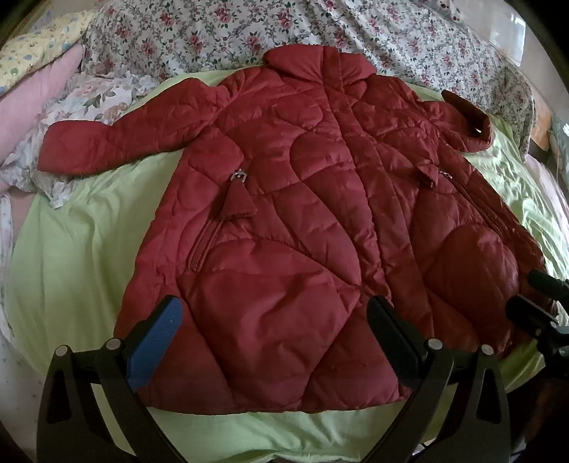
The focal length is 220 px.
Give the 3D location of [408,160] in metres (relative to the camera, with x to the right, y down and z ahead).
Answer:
(0.205, -0.111, 0.277)

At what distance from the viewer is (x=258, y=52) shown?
411 millimetres

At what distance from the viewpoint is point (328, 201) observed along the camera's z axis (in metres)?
0.23

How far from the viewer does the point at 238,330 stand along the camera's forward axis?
14.8 cm

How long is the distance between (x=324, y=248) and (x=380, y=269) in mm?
62

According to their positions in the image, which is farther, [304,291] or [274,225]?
[274,225]

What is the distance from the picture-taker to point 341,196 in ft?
0.76

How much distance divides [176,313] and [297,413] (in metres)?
0.16

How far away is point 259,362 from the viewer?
0.14 meters

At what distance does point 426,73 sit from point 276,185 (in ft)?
2.11

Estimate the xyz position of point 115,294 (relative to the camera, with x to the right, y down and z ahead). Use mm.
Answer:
(-187, 71, 202)

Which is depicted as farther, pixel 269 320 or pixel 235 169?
pixel 235 169

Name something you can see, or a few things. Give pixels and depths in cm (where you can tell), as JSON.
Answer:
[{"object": "floral quilt", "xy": [248, 32]}, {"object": "dark red quilted jacket", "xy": [284, 221], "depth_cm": 21.7}, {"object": "light green sheet", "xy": [71, 256]}, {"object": "crumpled floral cloth", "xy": [89, 103]}]

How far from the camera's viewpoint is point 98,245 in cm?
23.2

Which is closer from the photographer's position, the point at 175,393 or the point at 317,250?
the point at 175,393

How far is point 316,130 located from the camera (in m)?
0.30

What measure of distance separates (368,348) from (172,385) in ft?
0.50

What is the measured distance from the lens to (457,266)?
0.17 meters
